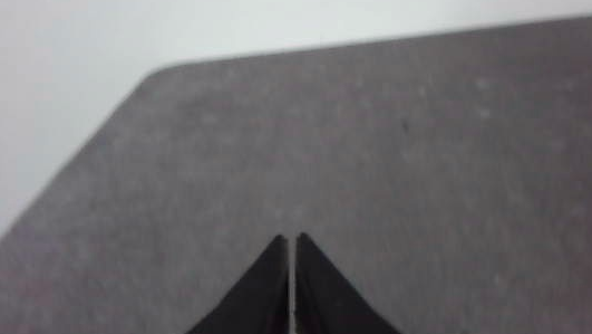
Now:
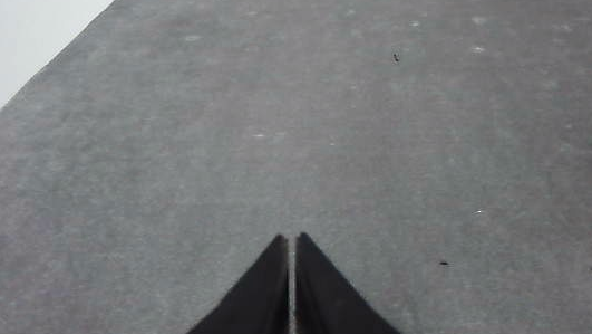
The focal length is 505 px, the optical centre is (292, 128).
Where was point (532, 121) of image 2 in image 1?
[542, 182]
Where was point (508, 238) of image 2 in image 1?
[528, 305]
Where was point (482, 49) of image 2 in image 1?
[488, 113]
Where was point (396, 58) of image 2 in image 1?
[405, 126]
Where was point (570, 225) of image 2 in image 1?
[587, 288]
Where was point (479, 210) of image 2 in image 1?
[497, 276]
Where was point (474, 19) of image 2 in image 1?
[479, 83]
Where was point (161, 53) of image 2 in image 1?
[181, 135]
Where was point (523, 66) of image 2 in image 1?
[529, 127]
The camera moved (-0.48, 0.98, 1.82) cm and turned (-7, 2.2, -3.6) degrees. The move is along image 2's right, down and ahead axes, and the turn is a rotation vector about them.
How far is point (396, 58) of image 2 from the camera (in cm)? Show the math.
Match in image 1: (405, 126)
Lens distortion: small
Without the rotation = (405, 126) rotated by (7, -2.2, 3.6) degrees = (387, 71)
Shift in y = 71 - 58 = 13 px
Pixels from centre = 71 - 128 = -57 px
Depth = (focal length * move down - pixels from centre * move ahead) / shift = (505 * 0.98 - (-57) * 1.82) / 13 = (494.9 - (-103.74)) / 13 = 598.64 / 13 = 46.0 cm
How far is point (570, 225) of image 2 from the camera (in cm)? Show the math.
Match in image 1: (587, 288)
Lens distortion: small
Without the rotation = (587, 288) rotated by (7, -2.2, 3.6) degrees = (545, 236)
Shift in x = 545 - 570 = -25 px
Pixels from centre = 545 - 292 = 253 px
Depth = (focal length * move right - pixels from centre * move ahead) / shift = (505 * (-0.48) - 253 * 1.82) / (-25) = (-242.4 - 460.46) / (-25) = -702.86 / (-25) = 28.1 cm
